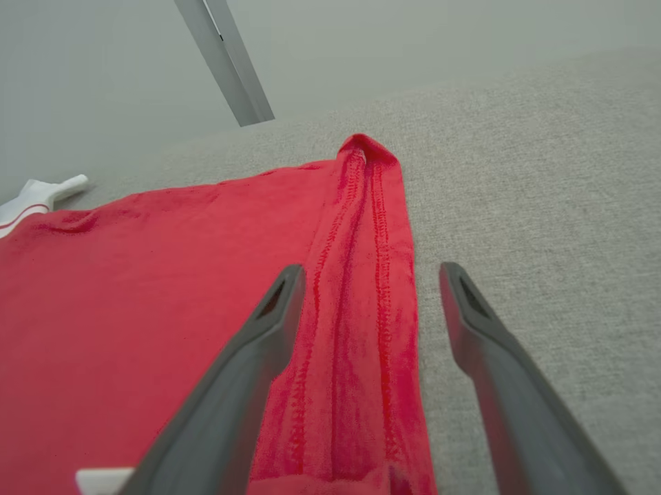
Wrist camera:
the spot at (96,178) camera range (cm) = 33.0
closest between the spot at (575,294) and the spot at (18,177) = spot at (575,294)
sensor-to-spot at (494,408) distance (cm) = 6.5
